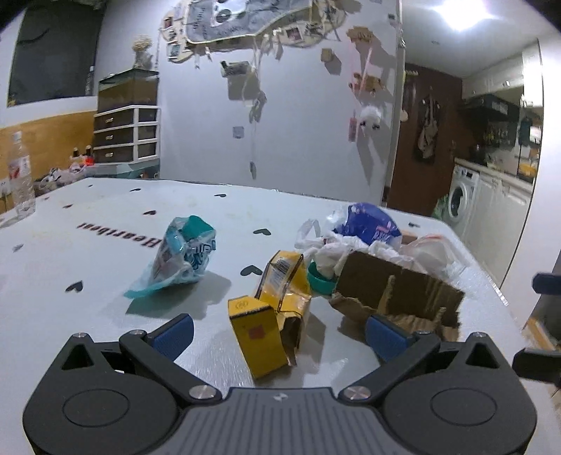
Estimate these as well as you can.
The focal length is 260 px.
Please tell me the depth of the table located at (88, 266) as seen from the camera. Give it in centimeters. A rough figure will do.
Approximately 28 centimeters

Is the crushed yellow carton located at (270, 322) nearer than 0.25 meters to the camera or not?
Yes

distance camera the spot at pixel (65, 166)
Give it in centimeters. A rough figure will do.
Approximately 107 centimeters

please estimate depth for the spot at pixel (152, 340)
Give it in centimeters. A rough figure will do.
Approximately 10 centimeters

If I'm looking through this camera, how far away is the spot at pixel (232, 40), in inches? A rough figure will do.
Approximately 35 inches

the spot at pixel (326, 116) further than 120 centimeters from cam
No

